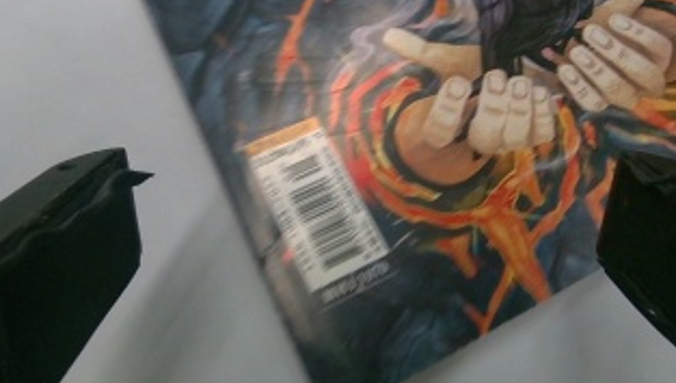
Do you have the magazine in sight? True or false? true
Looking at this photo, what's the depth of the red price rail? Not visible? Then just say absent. absent
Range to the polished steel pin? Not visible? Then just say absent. absent
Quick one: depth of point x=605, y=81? 14 cm
